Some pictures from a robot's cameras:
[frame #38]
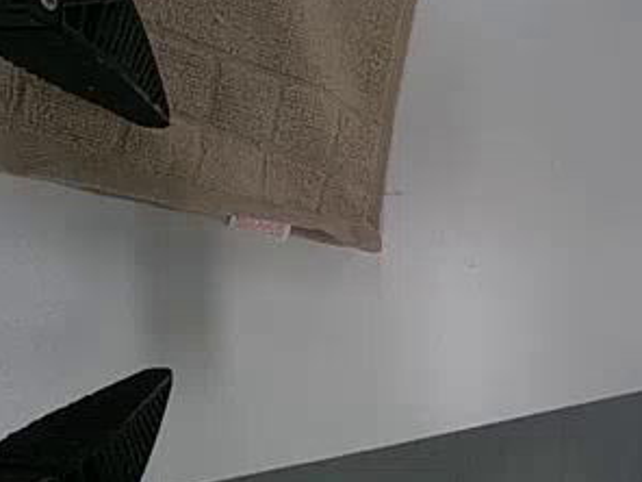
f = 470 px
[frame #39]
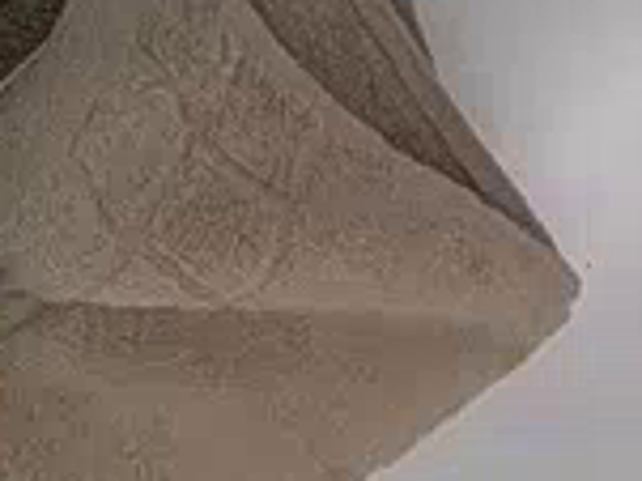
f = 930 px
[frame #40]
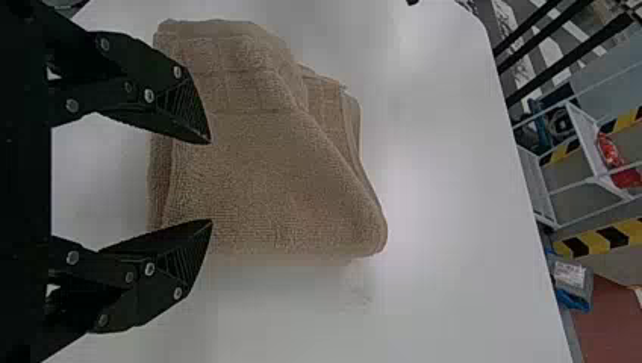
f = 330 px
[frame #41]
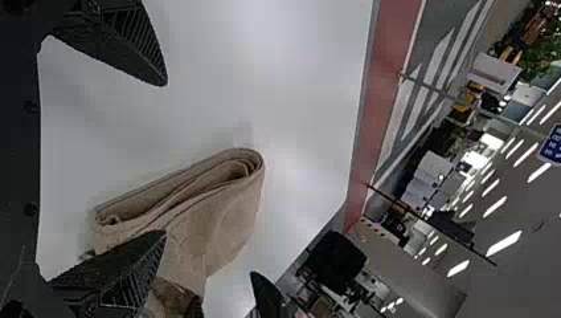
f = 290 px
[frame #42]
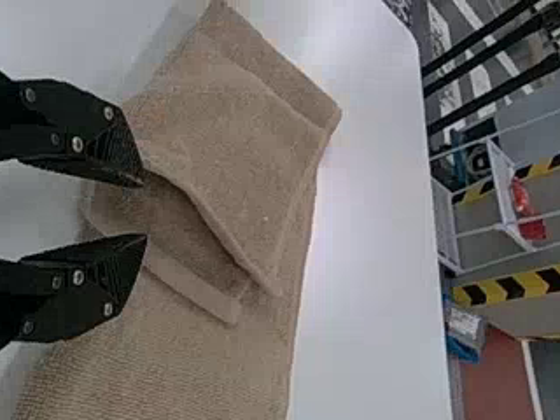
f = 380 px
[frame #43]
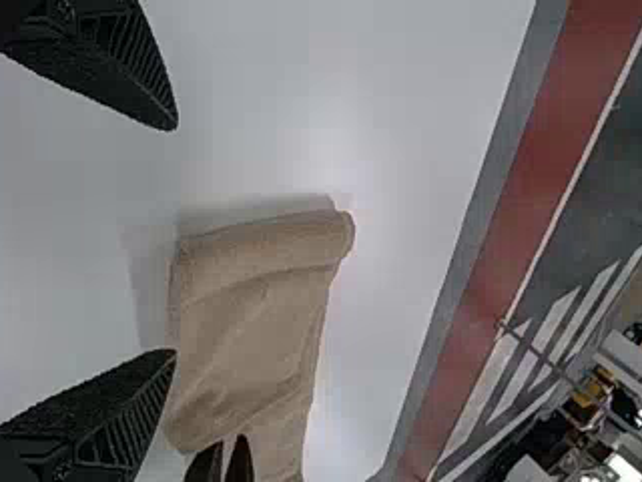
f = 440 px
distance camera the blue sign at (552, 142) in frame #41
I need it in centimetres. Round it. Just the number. 241
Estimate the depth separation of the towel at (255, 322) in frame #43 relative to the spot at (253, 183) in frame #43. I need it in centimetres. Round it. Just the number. 6
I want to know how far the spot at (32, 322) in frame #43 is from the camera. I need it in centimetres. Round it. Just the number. 32
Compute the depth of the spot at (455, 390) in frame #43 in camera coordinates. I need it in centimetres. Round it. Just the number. 368
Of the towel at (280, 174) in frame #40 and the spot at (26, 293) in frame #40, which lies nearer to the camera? spot at (26, 293) in frame #40
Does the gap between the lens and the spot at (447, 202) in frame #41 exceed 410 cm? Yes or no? yes
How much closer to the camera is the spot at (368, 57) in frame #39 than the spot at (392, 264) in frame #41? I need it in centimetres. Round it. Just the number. 515
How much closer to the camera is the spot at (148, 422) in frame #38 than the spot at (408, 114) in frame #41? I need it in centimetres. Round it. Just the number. 434
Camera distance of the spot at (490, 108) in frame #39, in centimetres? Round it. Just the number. 31
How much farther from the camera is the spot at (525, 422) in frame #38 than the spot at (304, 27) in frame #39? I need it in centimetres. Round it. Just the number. 108
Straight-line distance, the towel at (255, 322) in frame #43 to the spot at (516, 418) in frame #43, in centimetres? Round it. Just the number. 656
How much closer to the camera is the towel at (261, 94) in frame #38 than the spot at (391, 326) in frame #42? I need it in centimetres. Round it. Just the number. 18
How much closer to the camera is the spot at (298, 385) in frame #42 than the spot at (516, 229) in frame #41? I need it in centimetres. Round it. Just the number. 412
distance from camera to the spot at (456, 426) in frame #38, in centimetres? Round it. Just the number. 27
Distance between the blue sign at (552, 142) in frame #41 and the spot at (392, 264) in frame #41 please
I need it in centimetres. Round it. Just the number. 371
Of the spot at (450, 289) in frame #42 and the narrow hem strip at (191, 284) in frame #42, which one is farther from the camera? spot at (450, 289) in frame #42
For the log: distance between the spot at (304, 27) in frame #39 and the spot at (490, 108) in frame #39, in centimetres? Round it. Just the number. 8
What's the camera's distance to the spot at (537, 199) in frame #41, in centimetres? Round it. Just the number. 439
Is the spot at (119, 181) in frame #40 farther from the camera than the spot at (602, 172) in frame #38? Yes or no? no
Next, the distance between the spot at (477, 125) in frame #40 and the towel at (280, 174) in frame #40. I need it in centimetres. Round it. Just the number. 40
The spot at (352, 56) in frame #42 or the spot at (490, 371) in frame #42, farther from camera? spot at (490, 371) in frame #42
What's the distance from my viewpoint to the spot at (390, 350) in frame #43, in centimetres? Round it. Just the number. 68
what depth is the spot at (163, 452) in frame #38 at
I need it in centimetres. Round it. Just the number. 21
